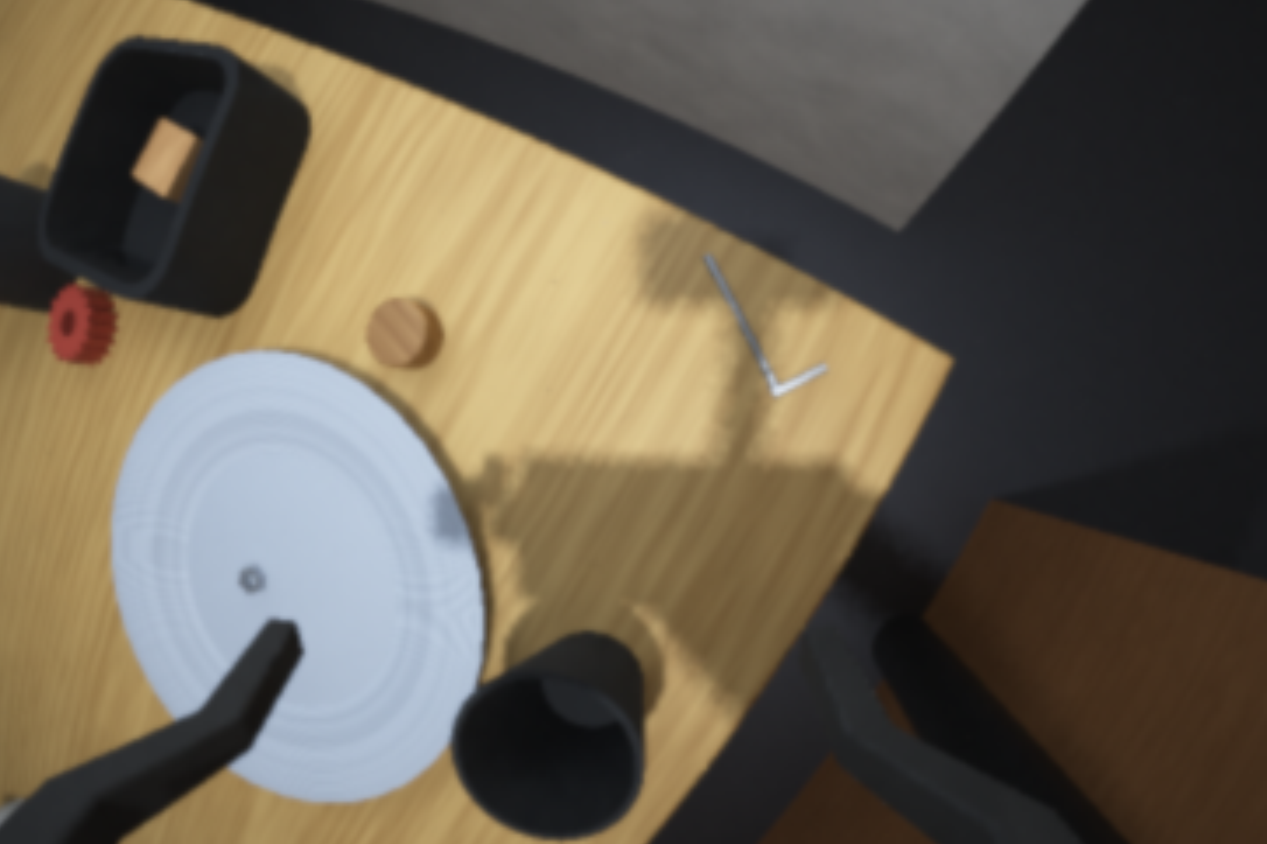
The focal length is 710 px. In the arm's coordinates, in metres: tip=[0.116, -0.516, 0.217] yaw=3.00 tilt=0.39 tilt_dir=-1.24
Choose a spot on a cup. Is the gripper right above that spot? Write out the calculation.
Cup: pixel (558, 740)
Going straight down, the gripper lands at: (647, 526)
Offset right in the picture ~ -0.034 m
Offset up in the picture ~ -0.093 m
Picture right, in the arm's axes = (cos(yaw), sin(yaw)) = (cos(3.00), sin(3.00)) = (-0.990, 0.141)
Picture up, in the arm's axes = (-sin(yaw), cos(yaw)) = (-0.141, -0.990)
Move = offset right * picture right + offset up * picture up = -0.034 * (-0.990, 0.141) + (-0.093) * (-0.141, -0.990) = (0.047, 0.087) m
Target = tip + move = (0.116, -0.516) + (0.047, 0.087) = (0.163, -0.429) m
Length of the move = sqrt(0.047**2 + 0.087**2) = 0.099 m
Lined up (within 0.02 m)? 0.099 >= 0.02, so no
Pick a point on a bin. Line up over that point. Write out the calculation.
Bin: pixel (218, 194)
Going straight down, the gripper lands at: (647, 526)
Offset right in the picture ~ -0.191 m
Offset up in the picture ~ 0.147 m
Picture right, in the arm's axes = (cos(yaw), sin(yaw)) = (cos(3.00), sin(3.00)) = (-0.990, 0.141)
Picture up, in the arm's axes = (-sin(yaw), cos(yaw)) = (-0.141, -0.990)
Move = offset right * picture right + offset up * picture up = -0.191 * (-0.990, 0.141) + 0.147 * (-0.141, -0.990) = (0.168, -0.172) m
Target = tip + move = (0.116, -0.516) + (0.168, -0.172) = (0.284, -0.688) m
Length of the move = sqrt(0.168**2 + (-0.172)**2) = 0.240 m
Already lined up (within 0.02 m)? 0.240 >= 0.02, so no
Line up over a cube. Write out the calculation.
Cube: pixel (169, 159)
Going straight down, the gripper lands at: (647, 526)
Offset right in the picture ~ -0.241 m
Offset up in the picture ~ 0.177 m
Picture right, in the arm's axes = (cos(yaw), sin(yaw)) = (cos(3.00), sin(3.00)) = (-0.990, 0.141)
Picture up, in the arm's axes = (-sin(yaw), cos(yaw)) = (-0.141, -0.990)
Move = offset right * picture right + offset up * picture up = -0.241 * (-0.990, 0.141) + 0.177 * (-0.141, -0.990) = (0.214, -0.209) m
Target = tip + move = (0.116, -0.516) + (0.214, -0.209) = (0.330, -0.725) m
Length of the move = sqrt(0.214**2 + (-0.209)**2) = 0.299 m
Already lined up (within 0.02 m)? 0.299 >= 0.02, so no
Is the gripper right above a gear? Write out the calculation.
Gear: pixel (92, 323)
Going straight down, the gripper lands at: (647, 526)
Offset right in the picture ~ -0.314 m
Offset up in the picture ~ 0.095 m
Picture right, in the arm's axes = (cos(yaw), sin(yaw)) = (cos(3.00), sin(3.00)) = (-0.990, 0.141)
Picture up, in the arm's axes = (-sin(yaw), cos(yaw)) = (-0.141, -0.990)
Move = offset right * picture right + offset up * picture up = -0.314 * (-0.990, 0.141) + 0.095 * (-0.141, -0.990) = (0.297, -0.138) m
Target = tip + move = (0.116, -0.516) + (0.297, -0.138) = (0.413, -0.654) m
Length of the move = sqrt(0.297**2 + (-0.138)**2) = 0.327 m
Lined up (within 0.02 m)? 0.327 >= 0.02, so no
